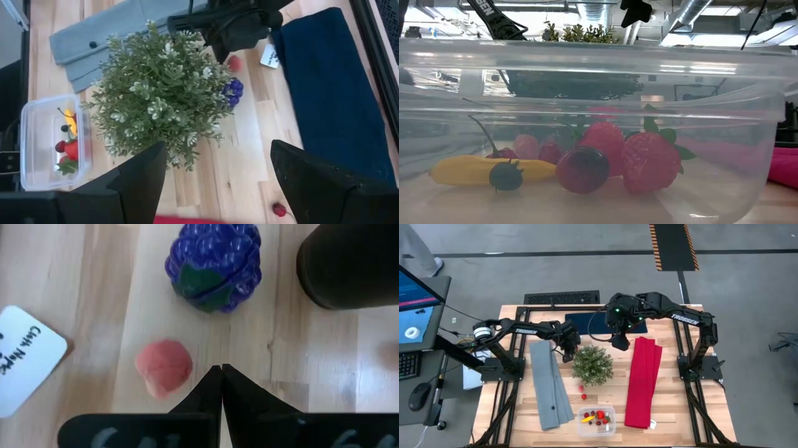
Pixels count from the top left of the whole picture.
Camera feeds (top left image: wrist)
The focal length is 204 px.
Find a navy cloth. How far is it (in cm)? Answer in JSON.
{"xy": [330, 87], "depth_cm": 37.6}
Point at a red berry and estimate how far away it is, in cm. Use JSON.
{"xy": [279, 209], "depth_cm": 35.1}
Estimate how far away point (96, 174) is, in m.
0.406
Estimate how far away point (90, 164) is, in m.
0.409
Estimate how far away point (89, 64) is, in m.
0.449
